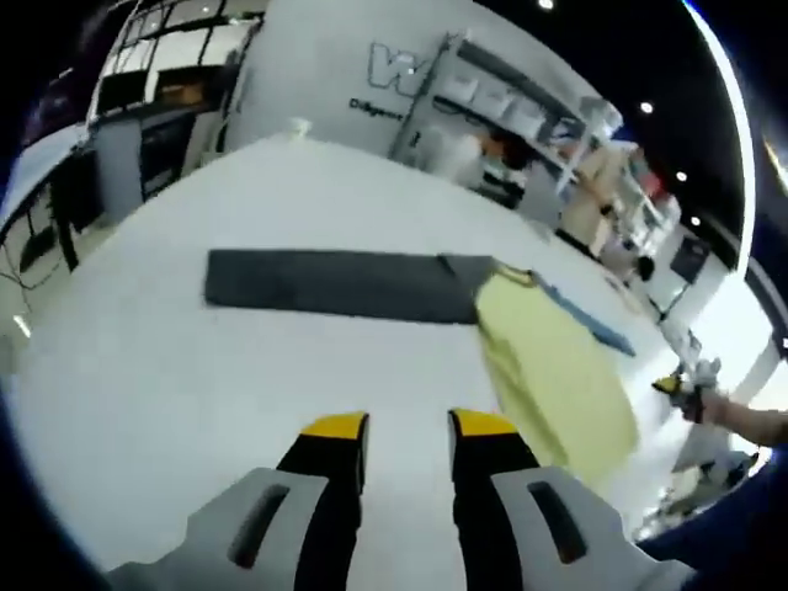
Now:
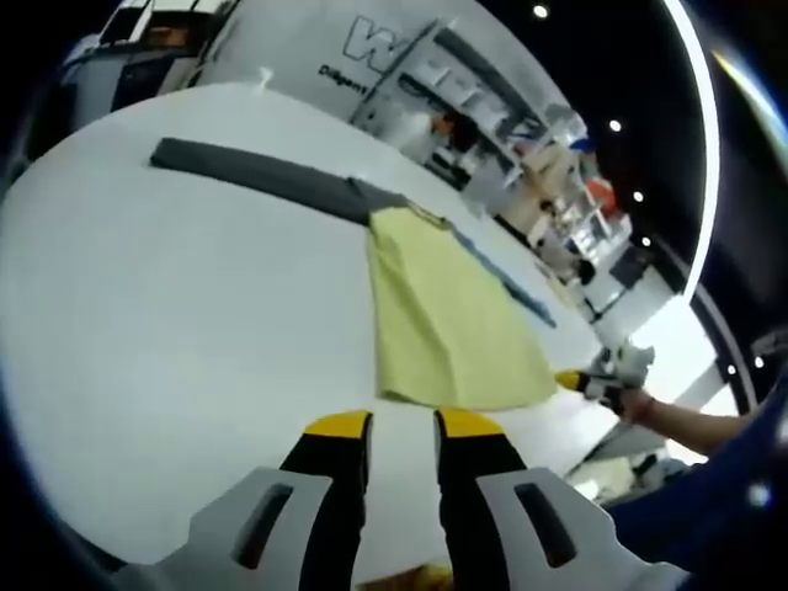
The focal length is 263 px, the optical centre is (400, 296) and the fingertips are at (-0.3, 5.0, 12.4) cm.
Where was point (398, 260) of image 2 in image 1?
[516, 364]
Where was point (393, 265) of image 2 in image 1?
[515, 375]
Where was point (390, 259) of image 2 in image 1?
[509, 365]
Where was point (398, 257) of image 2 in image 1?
[514, 360]
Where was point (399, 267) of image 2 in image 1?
[521, 376]
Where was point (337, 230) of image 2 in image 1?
[447, 340]
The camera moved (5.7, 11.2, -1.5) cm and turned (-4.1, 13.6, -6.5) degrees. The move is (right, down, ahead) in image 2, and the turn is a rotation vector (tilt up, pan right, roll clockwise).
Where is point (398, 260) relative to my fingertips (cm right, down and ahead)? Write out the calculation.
Same point in image 1: (516, 364)
Lens distortion: too large to triangulate
Depth ≈ 31.0 cm
Right of the camera = (x - centre x) × depth / focal length = (398 - 400) × 31.0 / 263 = -0.2 cm
Down from the camera = (y - centre y) × depth / focal length = (260 - 296) × 31.0 / 263 = -4.2 cm
From the fingertips = (right, down, depth) - fingertips = (-0.2, -4.2, 31.0) - (-0.3, 5.0, 12.4) = (0.1, -9.2, 18.6) cm
Between the fingers? no
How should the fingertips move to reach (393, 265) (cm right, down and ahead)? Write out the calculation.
Same point in image 1: (515, 375)
Lens distortion: too large to triangulate
Depth ≈ 29.7 cm
Right of the camera = (x - centre x) × depth / focal length = (393 - 400) × 29.7 / 263 = -0.8 cm
Down from the camera = (y - centre y) × depth / focal length = (265 - 296) × 29.7 / 263 = -3.5 cm
From the fingertips = (right, down, depth) - fingertips = (-0.8, -3.5, 29.7) - (-0.3, 5.0, 12.4) = (-0.5, -8.5, 17.3) cm
Between the fingers? no
